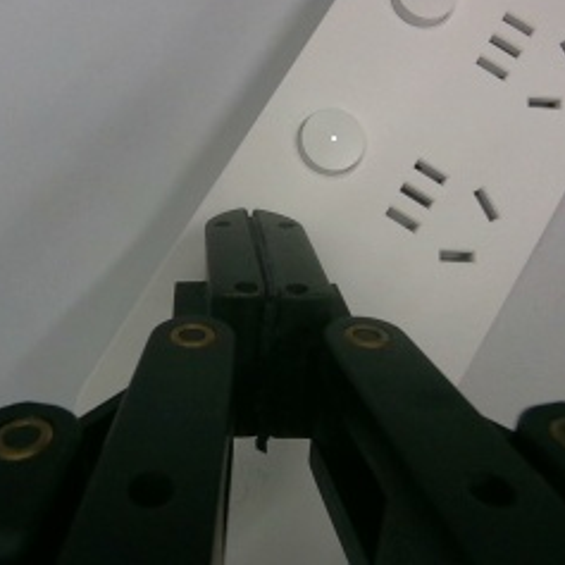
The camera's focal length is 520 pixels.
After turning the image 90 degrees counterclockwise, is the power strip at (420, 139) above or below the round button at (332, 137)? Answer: above
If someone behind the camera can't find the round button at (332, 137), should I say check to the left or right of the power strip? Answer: left
